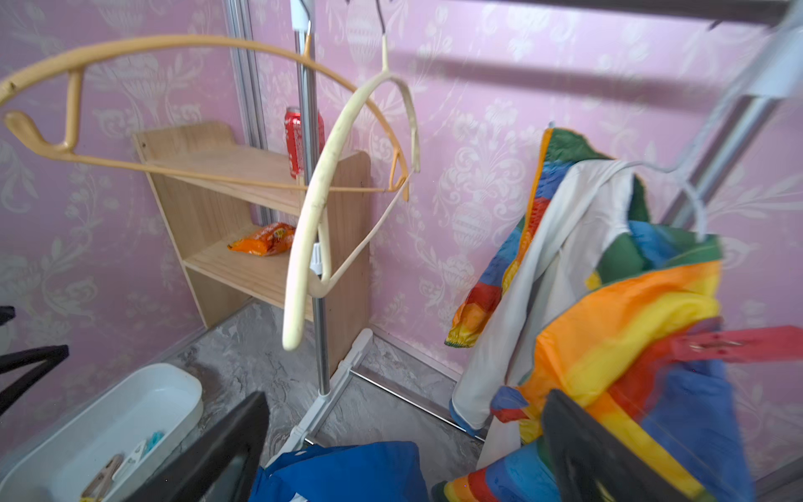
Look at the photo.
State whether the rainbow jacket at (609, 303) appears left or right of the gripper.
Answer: Right
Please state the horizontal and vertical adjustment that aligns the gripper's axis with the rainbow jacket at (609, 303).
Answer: Right: 14.4 cm, then down: 3.4 cm
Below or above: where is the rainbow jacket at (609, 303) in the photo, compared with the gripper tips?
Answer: Above
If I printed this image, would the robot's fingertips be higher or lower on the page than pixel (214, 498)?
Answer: Higher
